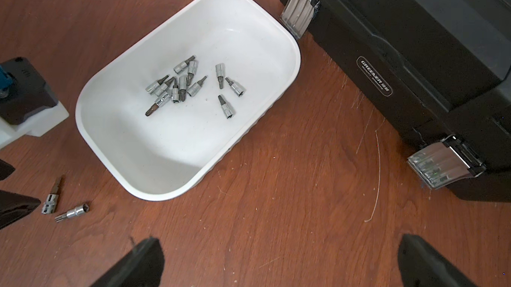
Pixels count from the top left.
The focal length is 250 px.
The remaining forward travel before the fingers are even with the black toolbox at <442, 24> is 6.4 inches.
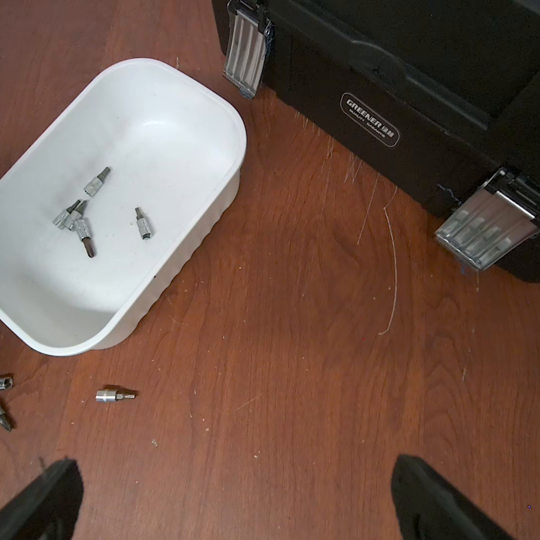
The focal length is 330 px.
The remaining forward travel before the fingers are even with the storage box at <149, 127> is 13.1 inches.
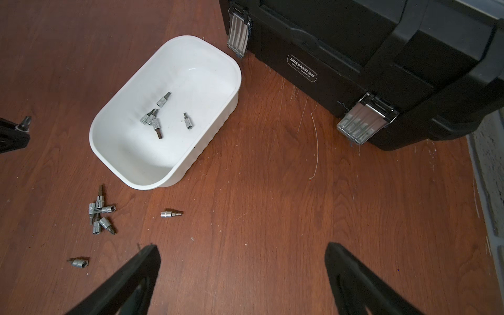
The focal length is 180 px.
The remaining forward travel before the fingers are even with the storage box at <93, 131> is 7.8 inches.
